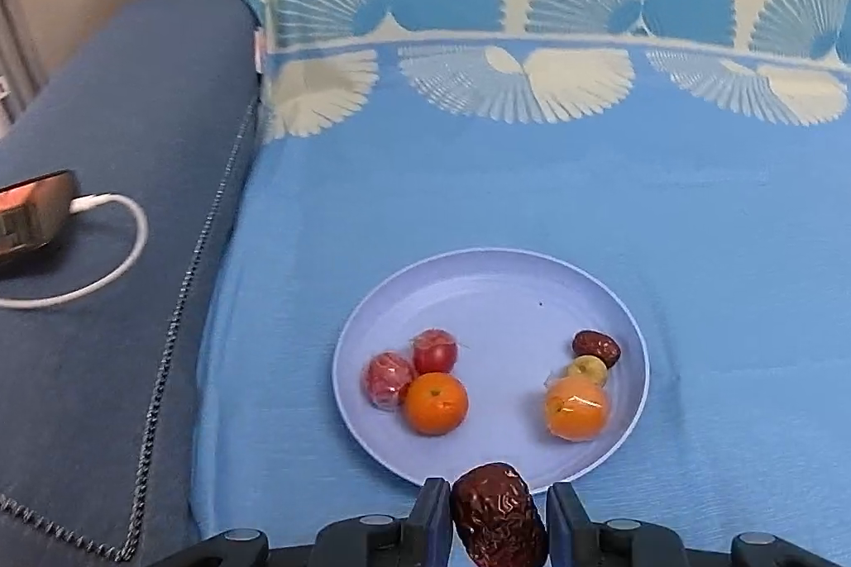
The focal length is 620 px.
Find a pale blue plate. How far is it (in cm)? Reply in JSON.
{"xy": [496, 290], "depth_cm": 45.4}
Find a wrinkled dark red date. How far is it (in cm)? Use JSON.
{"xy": [500, 531], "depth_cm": 13.2}
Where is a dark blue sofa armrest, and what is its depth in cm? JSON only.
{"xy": [50, 323], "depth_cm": 26.1}
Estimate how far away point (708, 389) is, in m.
0.405
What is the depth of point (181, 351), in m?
0.381
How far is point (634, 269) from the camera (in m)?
0.483
